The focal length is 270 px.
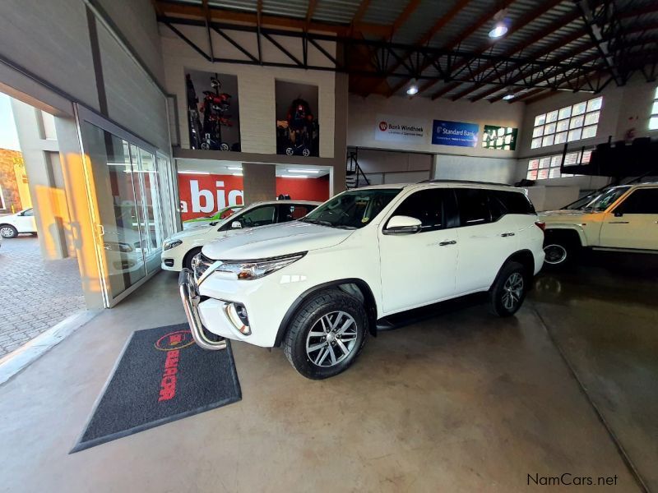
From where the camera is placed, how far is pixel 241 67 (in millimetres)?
8031

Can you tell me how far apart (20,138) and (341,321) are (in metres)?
8.34

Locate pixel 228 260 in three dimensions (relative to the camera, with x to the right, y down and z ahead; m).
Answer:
(-0.77, 0.10, 2.08)

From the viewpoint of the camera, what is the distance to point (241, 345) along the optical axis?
2.81 m

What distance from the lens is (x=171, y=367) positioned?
2432 millimetres

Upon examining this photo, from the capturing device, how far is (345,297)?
2.21 meters

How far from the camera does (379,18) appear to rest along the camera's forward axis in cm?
787

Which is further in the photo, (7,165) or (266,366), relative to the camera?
(7,165)

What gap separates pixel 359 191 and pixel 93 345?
3320mm

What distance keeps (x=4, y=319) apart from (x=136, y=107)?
391 cm

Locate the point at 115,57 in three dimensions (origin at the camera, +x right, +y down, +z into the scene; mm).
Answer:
(-3294, -2913, 4180)

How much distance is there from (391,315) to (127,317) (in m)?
3.29

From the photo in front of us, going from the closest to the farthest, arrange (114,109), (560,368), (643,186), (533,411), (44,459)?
1. (44,459)
2. (533,411)
3. (560,368)
4. (114,109)
5. (643,186)

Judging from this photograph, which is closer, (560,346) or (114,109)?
(560,346)

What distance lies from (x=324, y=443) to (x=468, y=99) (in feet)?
61.1

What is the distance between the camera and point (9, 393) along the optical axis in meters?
2.11

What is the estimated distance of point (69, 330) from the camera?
121 inches

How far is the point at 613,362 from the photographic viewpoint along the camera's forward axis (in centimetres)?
261

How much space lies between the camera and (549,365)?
2559mm

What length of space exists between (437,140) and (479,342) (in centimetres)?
1522

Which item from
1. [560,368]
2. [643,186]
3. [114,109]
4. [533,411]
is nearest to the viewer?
[533,411]

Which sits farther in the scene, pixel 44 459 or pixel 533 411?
pixel 533 411

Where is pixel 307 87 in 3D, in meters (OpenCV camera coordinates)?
(-0.76, -5.55, 9.45)
